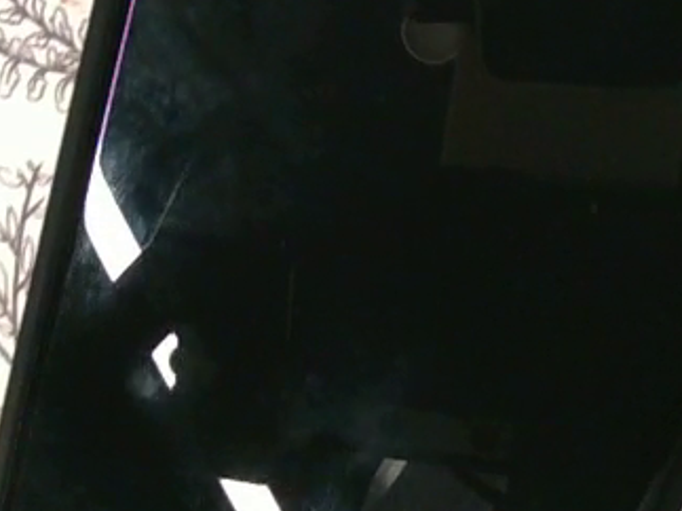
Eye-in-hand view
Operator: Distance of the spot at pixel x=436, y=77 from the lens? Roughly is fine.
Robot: 10 centimeters.
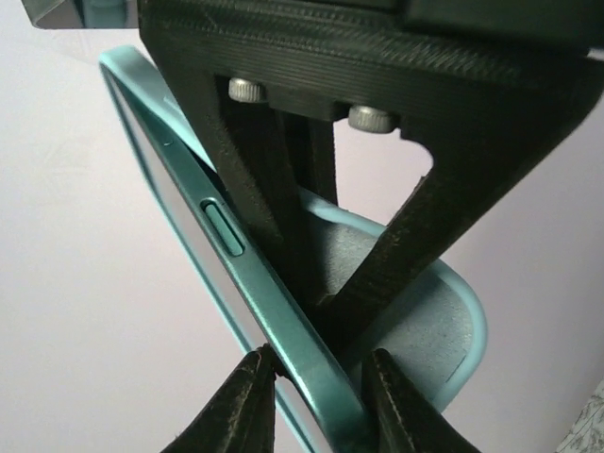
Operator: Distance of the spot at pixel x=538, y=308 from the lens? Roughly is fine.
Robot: 45 centimeters.
